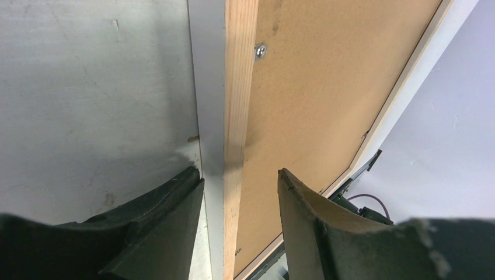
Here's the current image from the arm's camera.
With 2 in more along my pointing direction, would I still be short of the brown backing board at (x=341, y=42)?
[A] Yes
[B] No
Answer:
[A] Yes
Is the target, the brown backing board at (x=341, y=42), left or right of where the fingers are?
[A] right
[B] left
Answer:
[A] right
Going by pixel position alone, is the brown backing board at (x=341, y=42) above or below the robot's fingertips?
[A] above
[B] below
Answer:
[A] above
